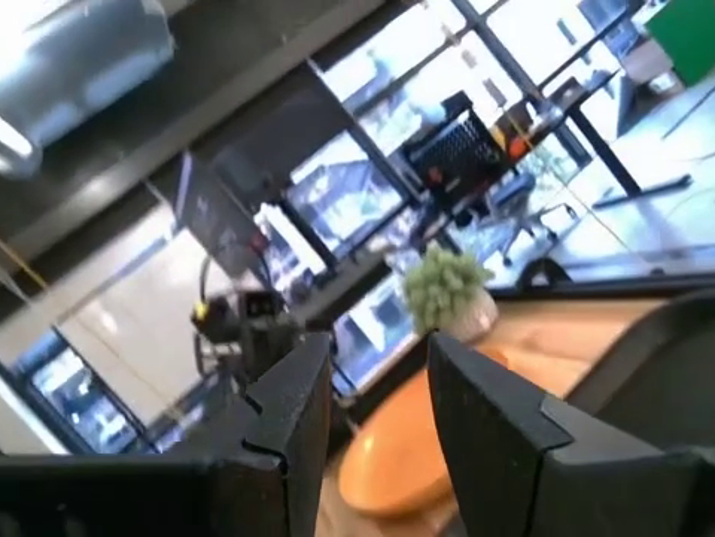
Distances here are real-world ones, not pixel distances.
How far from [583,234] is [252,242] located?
2720 millimetres

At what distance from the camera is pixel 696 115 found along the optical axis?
367.2 centimetres

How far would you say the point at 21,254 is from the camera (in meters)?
3.208

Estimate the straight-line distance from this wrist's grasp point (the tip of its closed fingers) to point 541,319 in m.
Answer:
0.598

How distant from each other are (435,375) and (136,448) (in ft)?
12.060

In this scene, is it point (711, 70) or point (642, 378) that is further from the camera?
point (711, 70)

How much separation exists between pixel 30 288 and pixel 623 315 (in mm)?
3707

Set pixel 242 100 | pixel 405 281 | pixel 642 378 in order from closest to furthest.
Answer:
pixel 642 378 < pixel 405 281 < pixel 242 100

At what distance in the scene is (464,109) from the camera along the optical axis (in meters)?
2.536

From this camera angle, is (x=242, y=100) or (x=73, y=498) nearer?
(x=73, y=498)

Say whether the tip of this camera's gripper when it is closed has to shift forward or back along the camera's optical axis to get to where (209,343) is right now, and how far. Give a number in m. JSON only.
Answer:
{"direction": "forward", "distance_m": 0.482}

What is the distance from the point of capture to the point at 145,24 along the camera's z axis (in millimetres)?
2897

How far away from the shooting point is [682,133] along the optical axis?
354.0 cm

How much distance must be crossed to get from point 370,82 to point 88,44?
199.3 cm

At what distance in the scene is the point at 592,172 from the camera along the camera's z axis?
11.976 feet

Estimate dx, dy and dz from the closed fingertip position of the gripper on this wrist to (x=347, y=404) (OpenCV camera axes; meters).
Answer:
(-0.023, 0.212, 0.708)

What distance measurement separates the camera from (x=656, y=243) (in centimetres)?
253.4

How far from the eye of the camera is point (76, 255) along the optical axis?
130.47 inches

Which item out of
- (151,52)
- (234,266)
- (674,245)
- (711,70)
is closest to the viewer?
(234,266)

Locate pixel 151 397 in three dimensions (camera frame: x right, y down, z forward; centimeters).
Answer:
(-144.0, 89.8, 330.2)

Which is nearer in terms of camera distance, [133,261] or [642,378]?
[642,378]

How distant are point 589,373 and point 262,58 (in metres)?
3.707

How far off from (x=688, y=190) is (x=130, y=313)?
11.763 feet

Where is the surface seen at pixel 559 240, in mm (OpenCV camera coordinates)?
(1430, -196, 3483)

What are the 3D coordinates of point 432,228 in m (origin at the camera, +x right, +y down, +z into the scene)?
(0.404, -0.214, 2.637)

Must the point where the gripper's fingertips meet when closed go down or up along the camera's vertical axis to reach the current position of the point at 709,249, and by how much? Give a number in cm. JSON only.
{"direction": "up", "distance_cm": 10.0}

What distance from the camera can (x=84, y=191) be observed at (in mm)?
3318
